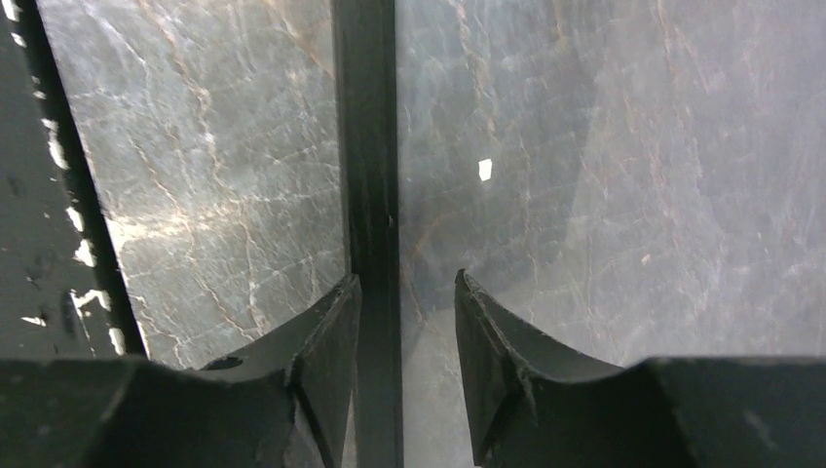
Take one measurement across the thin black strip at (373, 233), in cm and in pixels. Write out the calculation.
Real span ≈ 2.0 cm
Edges: (346, 234), (397, 233)
Span in the image = √((397 - 346)² + (234 - 233)²) = 51 px
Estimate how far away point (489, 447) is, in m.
0.083
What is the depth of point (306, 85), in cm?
14.6
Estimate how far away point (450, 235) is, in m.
0.176
